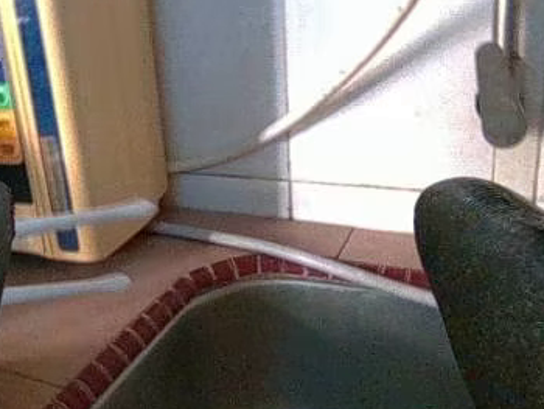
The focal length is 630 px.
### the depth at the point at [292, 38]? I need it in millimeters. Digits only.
517

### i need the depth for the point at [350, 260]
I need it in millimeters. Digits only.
503

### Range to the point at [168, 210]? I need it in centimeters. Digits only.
60.2

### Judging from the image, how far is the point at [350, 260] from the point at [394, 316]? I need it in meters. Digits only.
0.057

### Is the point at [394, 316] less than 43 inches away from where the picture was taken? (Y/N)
Y

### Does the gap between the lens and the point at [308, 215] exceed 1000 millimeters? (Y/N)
N

